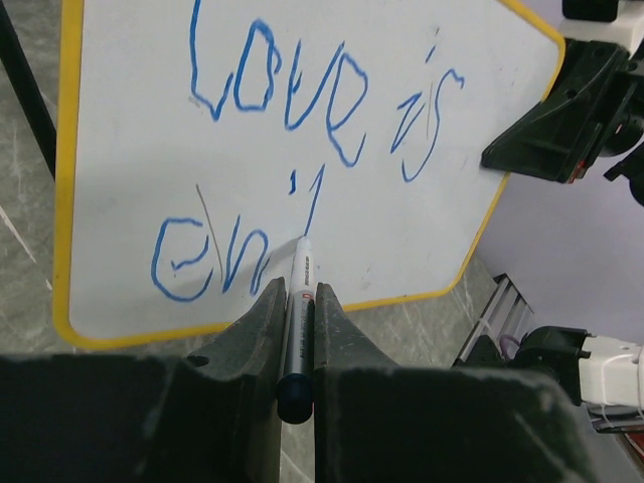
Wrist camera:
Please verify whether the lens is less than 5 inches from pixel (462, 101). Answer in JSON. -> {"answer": false}
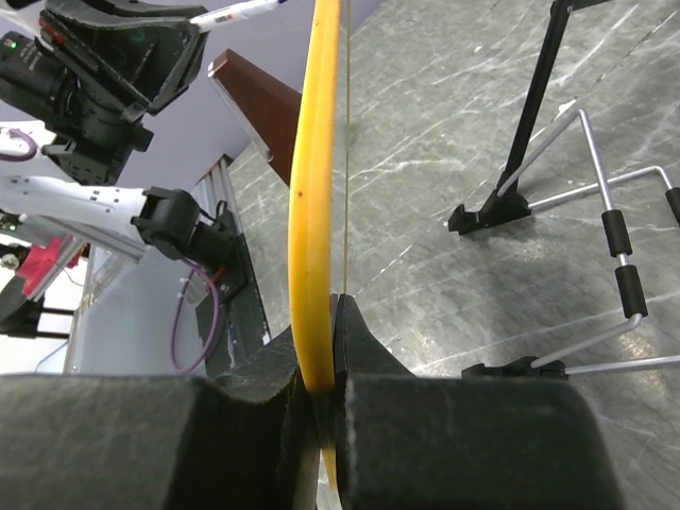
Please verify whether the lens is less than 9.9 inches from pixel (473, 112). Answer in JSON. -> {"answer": false}
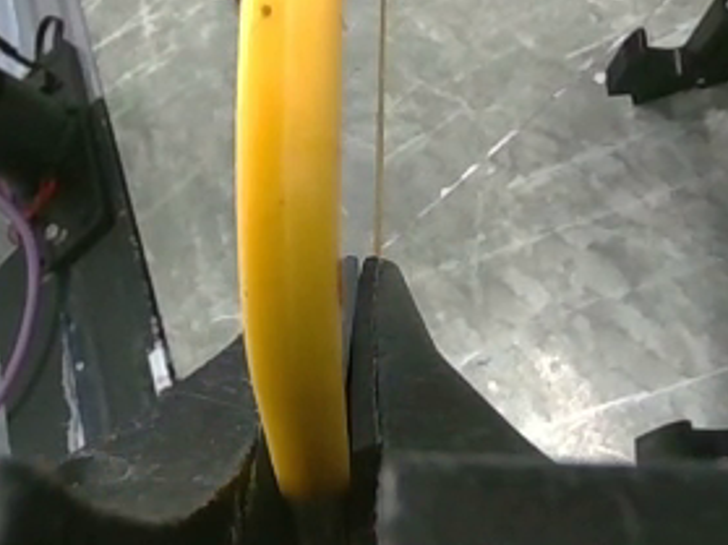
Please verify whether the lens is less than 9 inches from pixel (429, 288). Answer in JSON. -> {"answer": false}
